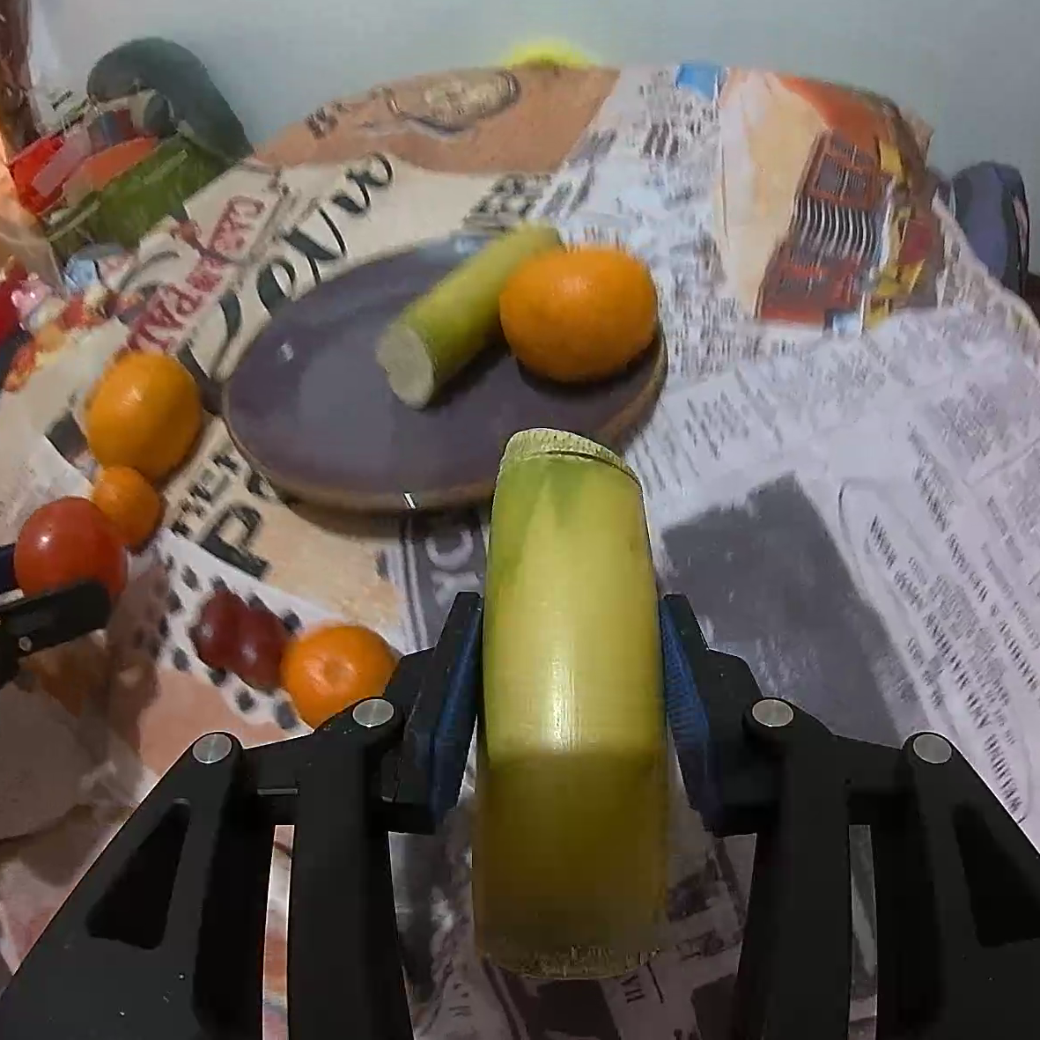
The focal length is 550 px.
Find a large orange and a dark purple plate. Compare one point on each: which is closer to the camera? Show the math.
Large orange: at (574, 310), depth ≈ 18.8 cm
Dark purple plate: at (315, 417), depth ≈ 21.0 cm
Depths: 18.8 < 21.0
Answer: large orange
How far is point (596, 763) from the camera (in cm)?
8.3
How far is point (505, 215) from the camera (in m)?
0.327
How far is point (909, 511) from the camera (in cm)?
16.6
